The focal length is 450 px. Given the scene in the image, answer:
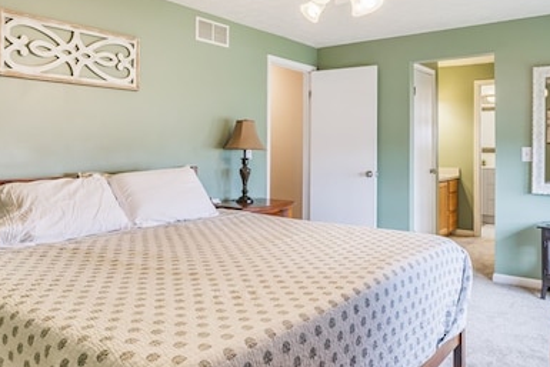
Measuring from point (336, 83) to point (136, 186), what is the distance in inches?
111

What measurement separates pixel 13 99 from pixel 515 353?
11.0ft

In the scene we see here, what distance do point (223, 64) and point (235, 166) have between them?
94 cm

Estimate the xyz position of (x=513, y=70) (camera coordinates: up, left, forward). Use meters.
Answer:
(1.02, -2.13, 4.01)

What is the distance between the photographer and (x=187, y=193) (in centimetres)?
307

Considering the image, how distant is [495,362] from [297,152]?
3392 mm

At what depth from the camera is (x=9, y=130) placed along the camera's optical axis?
2.65 metres

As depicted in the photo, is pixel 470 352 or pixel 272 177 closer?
pixel 470 352

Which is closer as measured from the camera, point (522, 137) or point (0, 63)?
point (0, 63)

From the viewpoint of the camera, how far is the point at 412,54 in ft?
14.9

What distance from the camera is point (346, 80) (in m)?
4.87

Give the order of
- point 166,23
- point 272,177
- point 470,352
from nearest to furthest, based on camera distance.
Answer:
point 470,352, point 166,23, point 272,177

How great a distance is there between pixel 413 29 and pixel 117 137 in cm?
297

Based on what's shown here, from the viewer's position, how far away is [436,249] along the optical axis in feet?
7.25

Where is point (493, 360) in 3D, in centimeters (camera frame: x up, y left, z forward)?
(-101, -125, 271)

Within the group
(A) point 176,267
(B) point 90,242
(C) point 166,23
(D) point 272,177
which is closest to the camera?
(A) point 176,267

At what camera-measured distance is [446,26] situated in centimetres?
421

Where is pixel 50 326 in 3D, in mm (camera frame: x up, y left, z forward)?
(-393, 624, 1285)

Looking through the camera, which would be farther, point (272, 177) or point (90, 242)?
point (272, 177)

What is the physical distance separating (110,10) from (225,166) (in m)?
1.64

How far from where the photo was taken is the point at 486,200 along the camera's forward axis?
6.87 m

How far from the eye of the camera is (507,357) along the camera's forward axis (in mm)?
2739

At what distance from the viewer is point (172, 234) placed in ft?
8.32
